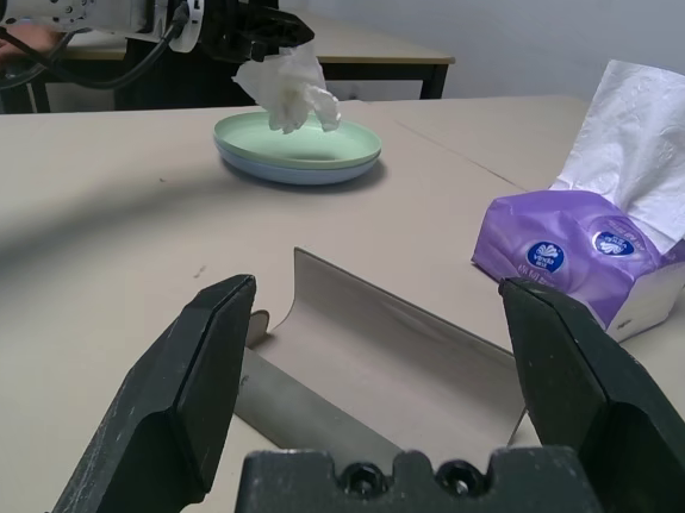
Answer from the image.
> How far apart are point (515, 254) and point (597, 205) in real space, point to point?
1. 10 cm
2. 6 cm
2
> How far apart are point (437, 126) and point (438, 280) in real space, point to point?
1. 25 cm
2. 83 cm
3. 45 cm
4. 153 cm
3
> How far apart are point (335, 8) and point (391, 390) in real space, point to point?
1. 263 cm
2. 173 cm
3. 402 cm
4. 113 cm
1
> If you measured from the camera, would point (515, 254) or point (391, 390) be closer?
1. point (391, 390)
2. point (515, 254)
1
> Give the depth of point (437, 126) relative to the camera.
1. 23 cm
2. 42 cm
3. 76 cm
3
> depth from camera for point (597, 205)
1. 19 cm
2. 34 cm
2
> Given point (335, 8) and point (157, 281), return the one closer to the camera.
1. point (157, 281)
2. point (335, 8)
1
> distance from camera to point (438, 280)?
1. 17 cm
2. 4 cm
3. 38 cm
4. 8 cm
3
